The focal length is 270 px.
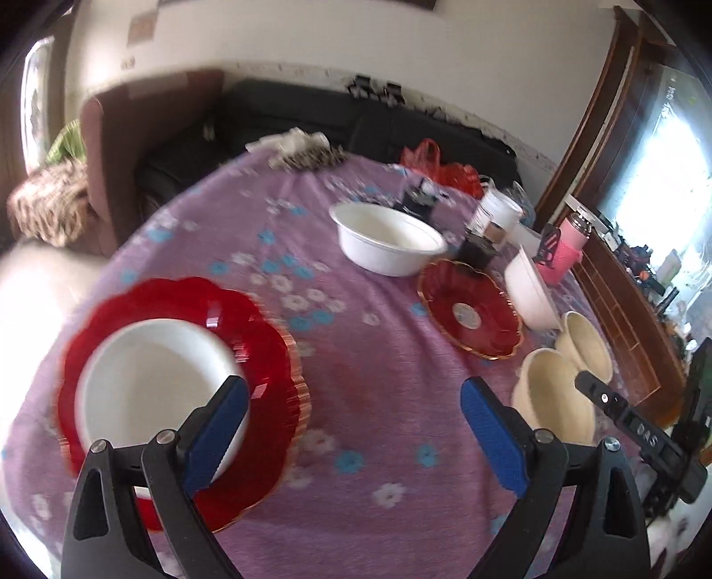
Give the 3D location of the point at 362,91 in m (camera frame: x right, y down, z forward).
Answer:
(0.041, -1.155, 1.192)

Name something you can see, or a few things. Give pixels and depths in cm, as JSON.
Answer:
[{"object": "bench", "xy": [356, 338], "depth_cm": 27.4}, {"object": "red plate", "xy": [276, 356], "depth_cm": 19.0}]

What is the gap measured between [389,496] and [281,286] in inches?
9.14

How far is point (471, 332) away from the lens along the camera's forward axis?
0.33 metres

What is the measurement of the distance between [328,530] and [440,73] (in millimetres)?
1869

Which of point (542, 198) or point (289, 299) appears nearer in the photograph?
point (289, 299)

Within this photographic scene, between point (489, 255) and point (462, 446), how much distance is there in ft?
0.91

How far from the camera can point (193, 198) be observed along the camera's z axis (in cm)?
34.6

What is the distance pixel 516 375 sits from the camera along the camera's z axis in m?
0.29

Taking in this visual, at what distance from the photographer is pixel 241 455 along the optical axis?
0.443 ft

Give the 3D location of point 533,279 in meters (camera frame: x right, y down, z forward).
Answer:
(0.239, -0.027, 0.310)

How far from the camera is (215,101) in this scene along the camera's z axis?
115.7 centimetres

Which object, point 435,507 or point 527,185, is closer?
point 435,507

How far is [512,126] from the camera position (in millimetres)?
1286

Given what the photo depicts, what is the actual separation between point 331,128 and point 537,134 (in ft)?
4.49

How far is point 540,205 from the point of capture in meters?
1.40

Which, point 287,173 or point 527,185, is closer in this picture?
point 287,173

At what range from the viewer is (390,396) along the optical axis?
0.781 ft
